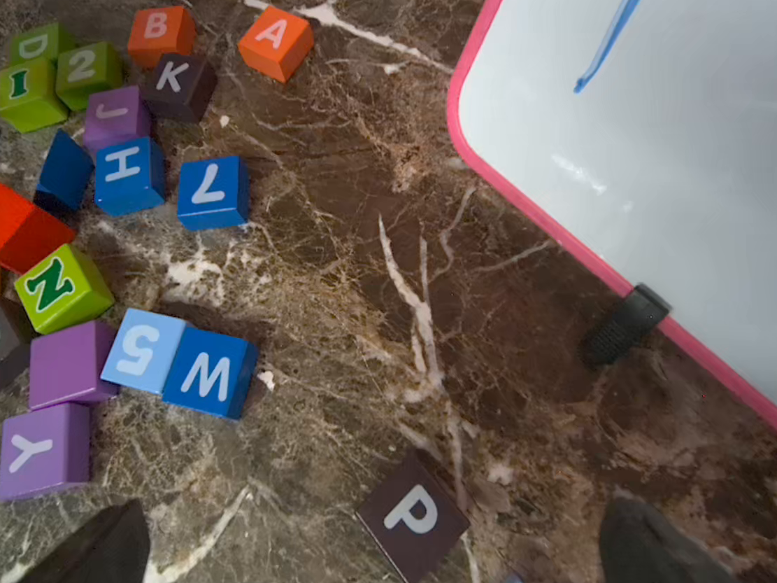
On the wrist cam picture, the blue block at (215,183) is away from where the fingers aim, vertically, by 19 millimetres up.
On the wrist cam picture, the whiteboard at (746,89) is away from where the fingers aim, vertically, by 69 millimetres up.
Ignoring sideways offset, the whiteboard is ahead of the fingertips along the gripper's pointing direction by 79 millimetres.
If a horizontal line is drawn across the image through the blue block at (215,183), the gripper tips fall below it.
